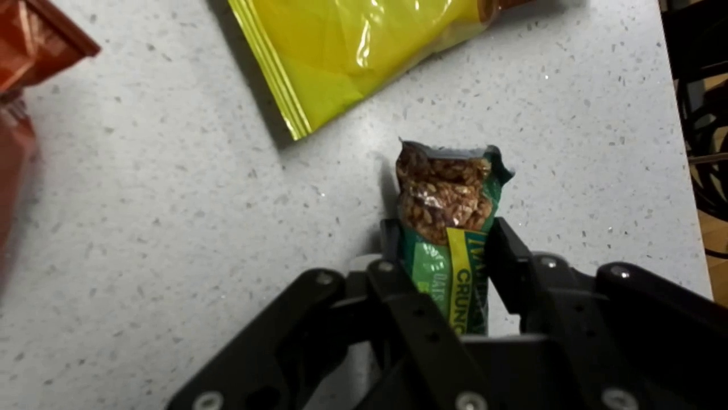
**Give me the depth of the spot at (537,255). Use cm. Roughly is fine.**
13 cm

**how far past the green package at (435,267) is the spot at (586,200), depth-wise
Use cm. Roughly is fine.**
6 cm

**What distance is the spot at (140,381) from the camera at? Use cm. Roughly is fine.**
16 cm

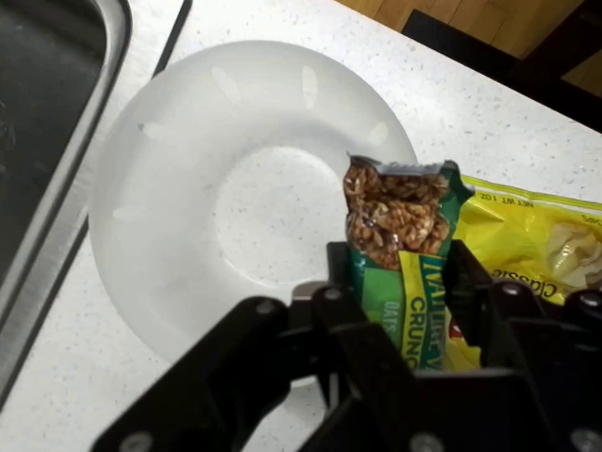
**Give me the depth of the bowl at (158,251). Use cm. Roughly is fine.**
32 cm

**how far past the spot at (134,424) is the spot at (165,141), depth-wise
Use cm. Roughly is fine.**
22 cm

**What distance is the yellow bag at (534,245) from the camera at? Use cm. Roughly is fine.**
29 cm

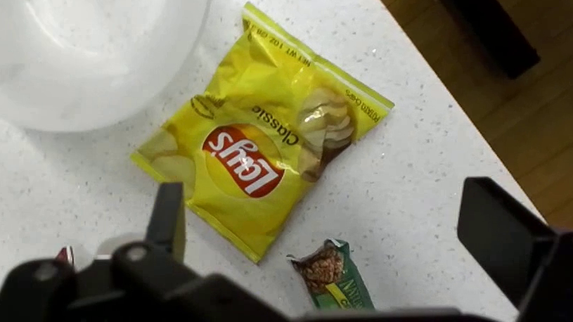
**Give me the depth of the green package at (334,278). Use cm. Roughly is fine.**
42 cm

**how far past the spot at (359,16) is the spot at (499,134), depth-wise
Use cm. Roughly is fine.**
85 cm

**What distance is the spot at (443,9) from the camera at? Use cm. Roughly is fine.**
118 cm

